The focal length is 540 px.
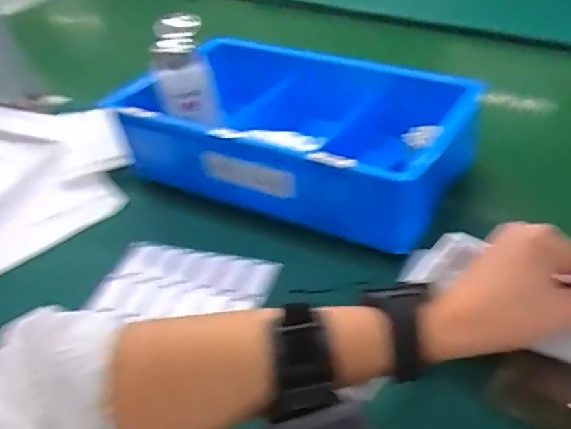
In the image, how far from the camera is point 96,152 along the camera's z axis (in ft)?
2.194

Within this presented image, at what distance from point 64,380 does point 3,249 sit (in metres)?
0.385

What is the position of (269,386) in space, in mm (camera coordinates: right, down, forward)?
(-8, 94, 296)

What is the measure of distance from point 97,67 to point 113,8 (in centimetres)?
17.3

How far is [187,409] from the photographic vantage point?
0.282 m

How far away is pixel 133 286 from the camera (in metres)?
0.533

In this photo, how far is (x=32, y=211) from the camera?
647 mm

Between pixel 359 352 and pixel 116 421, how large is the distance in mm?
131

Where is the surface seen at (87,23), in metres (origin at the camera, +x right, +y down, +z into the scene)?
(-0.431, -0.424, 1.323)

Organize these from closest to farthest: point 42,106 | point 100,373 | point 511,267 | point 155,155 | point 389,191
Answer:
point 100,373, point 511,267, point 389,191, point 155,155, point 42,106

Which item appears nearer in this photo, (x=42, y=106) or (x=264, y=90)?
(x=264, y=90)

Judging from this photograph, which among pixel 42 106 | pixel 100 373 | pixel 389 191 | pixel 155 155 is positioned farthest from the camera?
pixel 42 106

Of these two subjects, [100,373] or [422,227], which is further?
[422,227]

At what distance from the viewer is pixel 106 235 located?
62.3 cm

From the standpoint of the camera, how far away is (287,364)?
29.3 centimetres

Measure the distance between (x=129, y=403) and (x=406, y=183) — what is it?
0.896 ft

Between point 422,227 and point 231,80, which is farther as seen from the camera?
point 231,80

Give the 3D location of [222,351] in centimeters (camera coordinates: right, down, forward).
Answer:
(-3.1, 7.3, 29.1)

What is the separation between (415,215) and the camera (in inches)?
18.28

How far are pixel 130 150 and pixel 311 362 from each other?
417 mm

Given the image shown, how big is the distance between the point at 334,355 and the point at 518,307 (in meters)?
0.114

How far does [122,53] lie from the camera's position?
1.380 metres

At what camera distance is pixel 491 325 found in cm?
30.5
